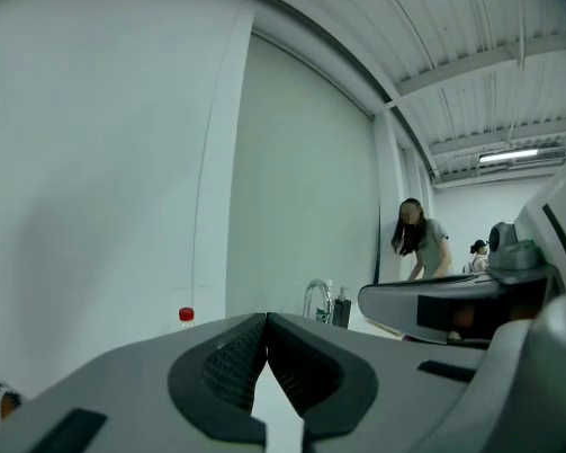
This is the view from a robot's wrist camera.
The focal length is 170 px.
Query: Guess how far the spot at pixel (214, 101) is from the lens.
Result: 46.8 cm.
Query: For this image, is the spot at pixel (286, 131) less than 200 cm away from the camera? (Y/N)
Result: Y.
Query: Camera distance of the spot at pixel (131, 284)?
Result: 32.3 cm.
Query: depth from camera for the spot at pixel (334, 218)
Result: 115.5 cm.
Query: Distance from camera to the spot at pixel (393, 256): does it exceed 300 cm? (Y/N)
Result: N.
